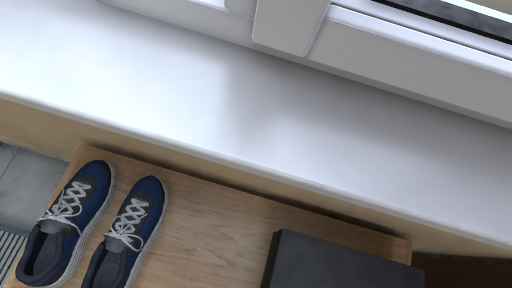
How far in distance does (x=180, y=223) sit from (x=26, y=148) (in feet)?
3.203

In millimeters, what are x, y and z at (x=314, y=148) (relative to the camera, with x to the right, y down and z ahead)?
(66, 5, 303)

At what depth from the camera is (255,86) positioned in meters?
0.320

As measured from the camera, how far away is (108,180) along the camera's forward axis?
24.88 inches

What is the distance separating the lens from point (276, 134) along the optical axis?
11.92 inches

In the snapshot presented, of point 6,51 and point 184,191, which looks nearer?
point 6,51

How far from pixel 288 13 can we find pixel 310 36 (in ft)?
0.107

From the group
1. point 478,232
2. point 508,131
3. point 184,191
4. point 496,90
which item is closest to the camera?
point 496,90

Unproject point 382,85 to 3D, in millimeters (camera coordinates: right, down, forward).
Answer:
(156, -72, 331)

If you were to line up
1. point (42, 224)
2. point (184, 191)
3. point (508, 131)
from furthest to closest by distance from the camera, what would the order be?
point (184, 191), point (42, 224), point (508, 131)

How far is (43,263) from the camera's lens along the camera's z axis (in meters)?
0.563

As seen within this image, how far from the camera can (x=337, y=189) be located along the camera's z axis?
29.1 cm

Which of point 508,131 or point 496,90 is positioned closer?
point 496,90

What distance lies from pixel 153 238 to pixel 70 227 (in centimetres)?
16.7

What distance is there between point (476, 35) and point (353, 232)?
557mm

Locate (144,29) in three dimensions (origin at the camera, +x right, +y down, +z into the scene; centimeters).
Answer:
(-13.6, -13.9, 32.7)

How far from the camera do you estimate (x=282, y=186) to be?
1.933ft

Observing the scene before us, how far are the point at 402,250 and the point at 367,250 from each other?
96 mm

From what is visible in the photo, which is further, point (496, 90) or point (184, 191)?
point (184, 191)

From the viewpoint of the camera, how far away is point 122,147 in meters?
0.665

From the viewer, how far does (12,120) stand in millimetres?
728

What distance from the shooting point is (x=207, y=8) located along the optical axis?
0.293 m

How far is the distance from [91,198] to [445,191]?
648 millimetres
